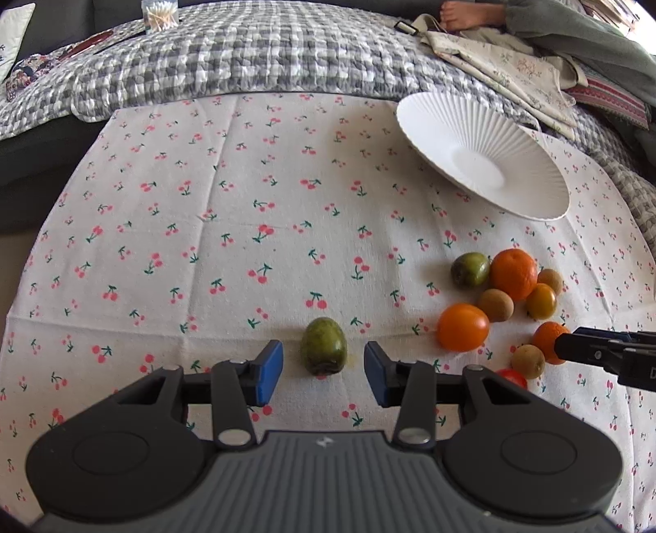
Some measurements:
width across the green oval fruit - 0.027 metres
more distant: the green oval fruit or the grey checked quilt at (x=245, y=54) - the grey checked quilt
